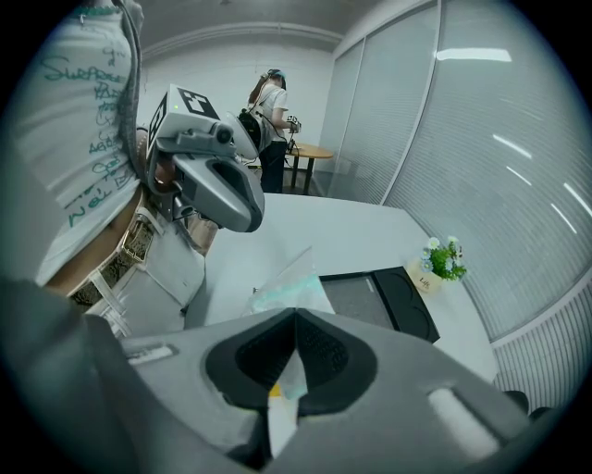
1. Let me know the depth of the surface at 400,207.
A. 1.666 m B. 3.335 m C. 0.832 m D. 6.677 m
C.
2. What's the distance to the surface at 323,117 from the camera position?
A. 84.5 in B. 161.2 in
A.
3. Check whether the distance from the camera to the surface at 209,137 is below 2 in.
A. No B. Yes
A.
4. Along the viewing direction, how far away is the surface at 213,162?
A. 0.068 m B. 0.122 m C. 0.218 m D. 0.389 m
B.
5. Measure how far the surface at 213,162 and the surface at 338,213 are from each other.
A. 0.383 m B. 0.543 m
B.
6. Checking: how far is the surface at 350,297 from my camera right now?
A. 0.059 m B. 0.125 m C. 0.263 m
C.
